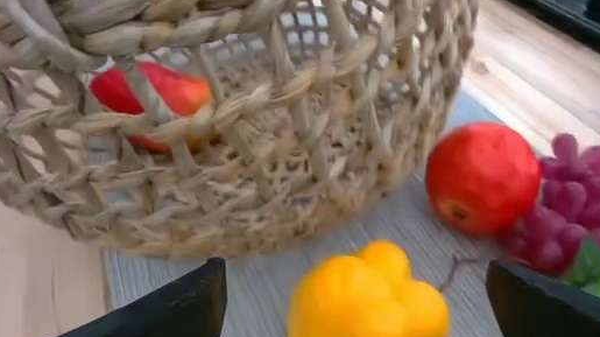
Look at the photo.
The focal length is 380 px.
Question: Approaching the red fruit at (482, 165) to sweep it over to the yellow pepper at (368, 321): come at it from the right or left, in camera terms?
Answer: Right

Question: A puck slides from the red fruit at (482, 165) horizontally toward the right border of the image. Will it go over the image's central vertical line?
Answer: No

